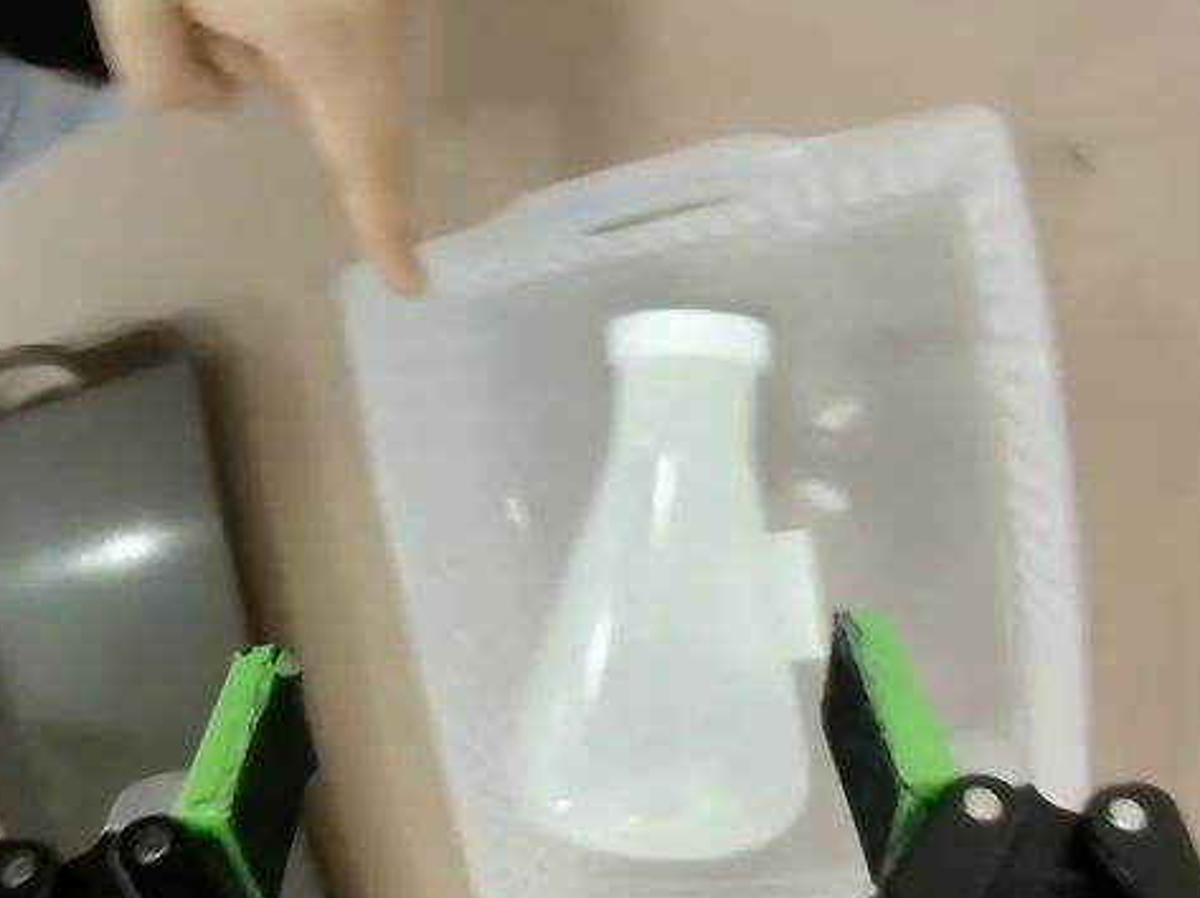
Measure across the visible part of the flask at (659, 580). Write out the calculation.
Physical size ≈ 16.9 cm
Opposite edges: (659, 313), (659, 858)
Size in the image = 858 - 313 = 545 px
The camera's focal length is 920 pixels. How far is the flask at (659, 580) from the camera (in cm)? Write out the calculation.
Depth = focal length · physical size / size in the image = 920 · 16.9 / 545 = 28.5 cm
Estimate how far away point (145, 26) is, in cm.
20.7
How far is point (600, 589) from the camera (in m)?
0.281
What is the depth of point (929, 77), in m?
0.292
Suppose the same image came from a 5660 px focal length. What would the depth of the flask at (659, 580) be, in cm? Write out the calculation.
Depth = focal length · physical size / size in the image = 5660 · 16.9 / 545 = 175.5 cm
